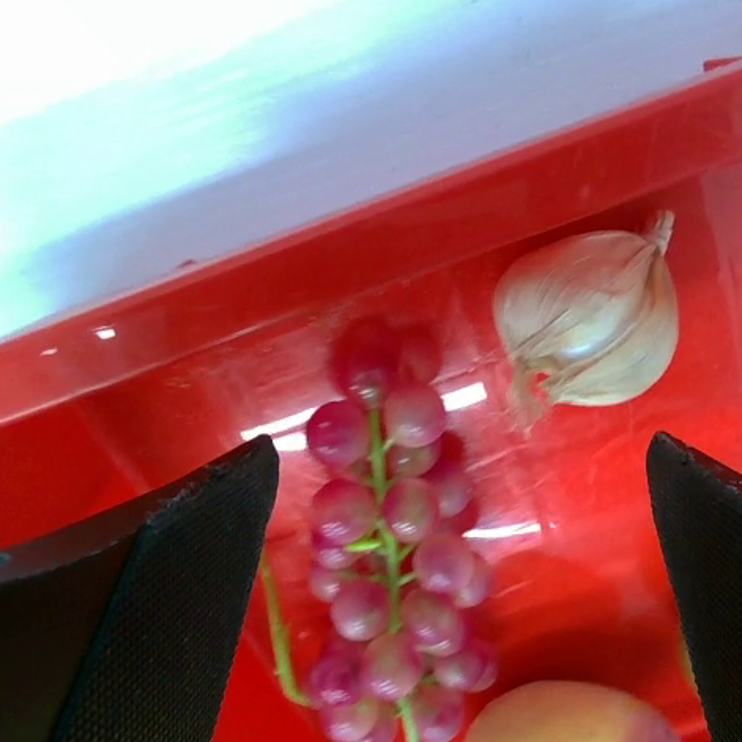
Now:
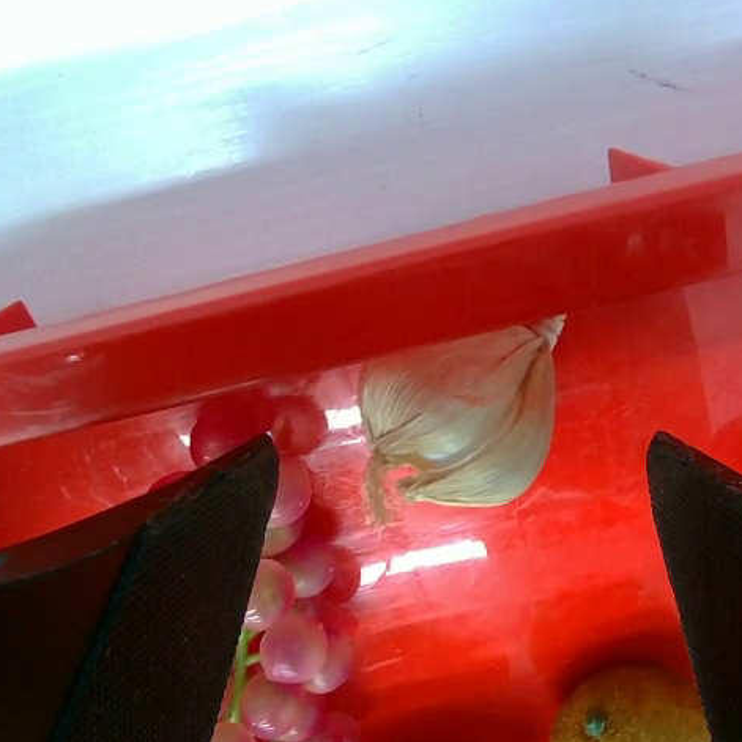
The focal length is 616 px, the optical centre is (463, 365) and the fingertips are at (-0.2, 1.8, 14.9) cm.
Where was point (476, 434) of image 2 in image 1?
[619, 321]
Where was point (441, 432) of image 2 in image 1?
[588, 323]
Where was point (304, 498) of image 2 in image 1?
[441, 419]
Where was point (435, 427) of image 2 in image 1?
[581, 319]
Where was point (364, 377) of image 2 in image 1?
[501, 289]
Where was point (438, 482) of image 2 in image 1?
[584, 373]
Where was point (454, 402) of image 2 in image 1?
[597, 295]
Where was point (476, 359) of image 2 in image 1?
[607, 260]
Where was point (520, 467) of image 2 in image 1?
[659, 349]
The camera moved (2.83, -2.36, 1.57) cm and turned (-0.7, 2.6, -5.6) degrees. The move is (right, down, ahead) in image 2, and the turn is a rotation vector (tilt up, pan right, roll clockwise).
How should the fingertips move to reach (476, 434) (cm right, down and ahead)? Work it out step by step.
Same point in image 1: (619, 321)
Lens distortion: small
With the camera's turn undone = (619, 321) rotated by (0.7, -2.6, 5.6) degrees = (594, 328)
Disparity in x = 594 - 476 = 118 px
Pixels from centre = 594 - 463 = 131 px
Depth = (focal length * move right - pixels from centre * move ahead) / disparity = (616 * 2.83 - 131 * 1.57) / 118 = (1743.28 - 205.67) / 118 = 1537.61 / 118 = 13.0 cm
Right of the camera = (x - centre x) * depth / focal length = (476 - 463) * 13.0 / 616 = 0.3 cm
Down from the camera = (y - centre y) * depth / focal length = (434 - 365) * 13.0 / 616 = 1.5 cm
Offset = (right, down, depth) - fingertips = (0.3, 1.5, 13.0) - (-0.2, 1.8, 14.9) = (0.5, -0.3, -1.9) cm
Between the fingers? maybe
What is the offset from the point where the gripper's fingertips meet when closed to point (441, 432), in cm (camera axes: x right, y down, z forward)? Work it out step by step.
Same point in image 1: (588, 323)
Lens distortion: small
With the camera's turn undone = (588, 323) rotated by (0.7, -2.6, 5.6) degrees = (563, 327)
Disparity in x = 563 - 441 = 122 px
Pixels from centre = 563 - 463 = 100 px
Depth = (focal length * move right - pixels from centre * move ahead) / disparity = (616 * 2.83 - 100 * 1.57) / 122 = (1743.28 - 157) / 122 = 1586.28 / 122 = 13.0 cm
Right of the camera = (x - centre x) * depth / focal length = (441 - 463) * 13.0 / 616 = -0.5 cm
Down from the camera = (y - centre y) * depth / focal length = (432 - 365) * 13.0 / 616 = 1.4 cm
Offset = (right, down, depth) - fingertips = (-0.5, 1.4, 13.0) - (-0.2, 1.8, 14.9) = (-0.3, -0.4, -1.9) cm
Between the fingers? maybe
